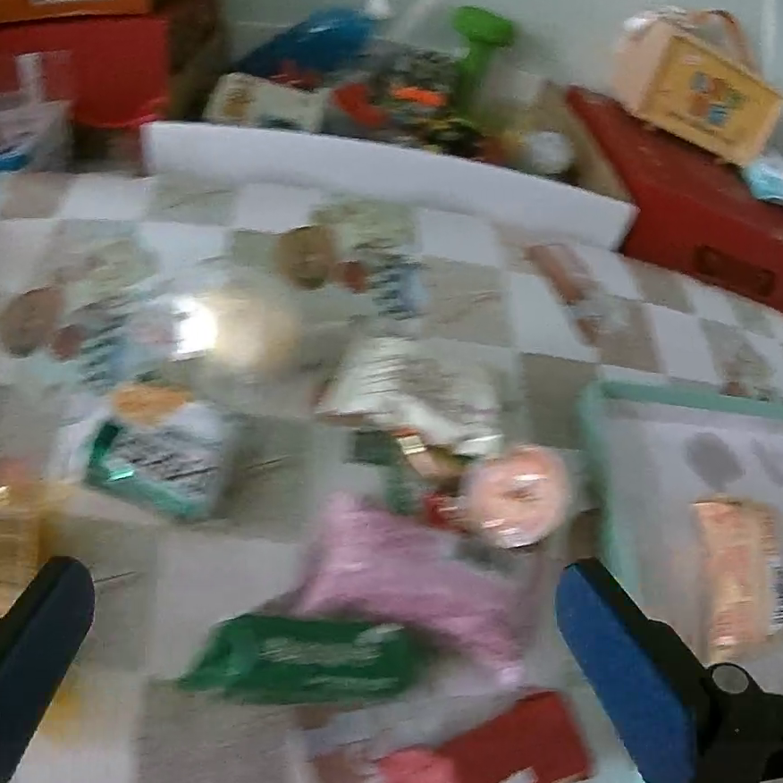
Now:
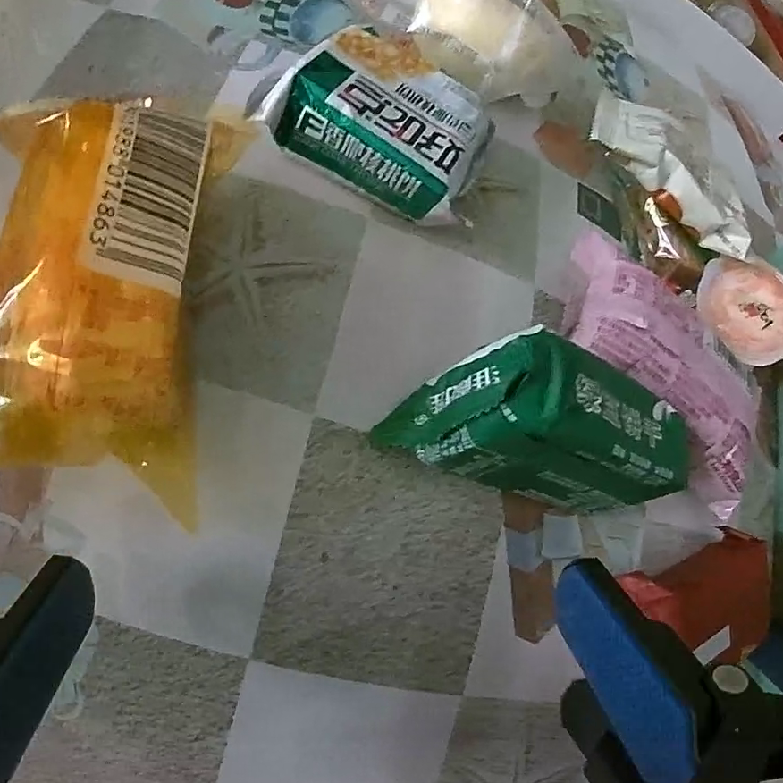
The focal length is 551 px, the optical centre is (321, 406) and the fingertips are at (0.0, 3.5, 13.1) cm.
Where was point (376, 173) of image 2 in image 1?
[158, 501]
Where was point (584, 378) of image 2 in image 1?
[271, 639]
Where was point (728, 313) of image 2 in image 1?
[490, 506]
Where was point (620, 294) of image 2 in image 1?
[343, 547]
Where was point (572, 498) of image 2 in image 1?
[343, 701]
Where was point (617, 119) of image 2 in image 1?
[348, 378]
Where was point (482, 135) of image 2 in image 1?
[236, 443]
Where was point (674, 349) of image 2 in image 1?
[394, 577]
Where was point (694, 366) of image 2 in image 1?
[421, 583]
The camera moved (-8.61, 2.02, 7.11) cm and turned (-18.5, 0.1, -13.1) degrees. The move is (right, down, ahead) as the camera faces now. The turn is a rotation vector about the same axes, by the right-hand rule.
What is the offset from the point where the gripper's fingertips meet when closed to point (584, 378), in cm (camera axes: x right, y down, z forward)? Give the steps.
Match in image 1: (271, 639)
Lens distortion: too large to triangulate
Estimated depth: about 11.5 cm
Right of the camera: about 6.0 cm
Down from the camera: about -0.6 cm
Offset = (right, down, depth) - fingertips = (6.0, -0.6, 11.5) - (0.0, 3.5, 13.1) = (6.0, -4.1, -1.6) cm
Between the fingers? no
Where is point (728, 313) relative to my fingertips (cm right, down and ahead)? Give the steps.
Match in image 1: (490, 506)
Lens distortion: too large to triangulate
Estimated depth: about 16.9 cm
Right of the camera: about 15.8 cm
Down from the camera: about -3.6 cm
Offset = (right, down, depth) - fingertips = (15.8, -3.6, 16.9) - (0.0, 3.5, 13.1) = (15.8, -7.1, 3.8) cm
Between the fingers? no
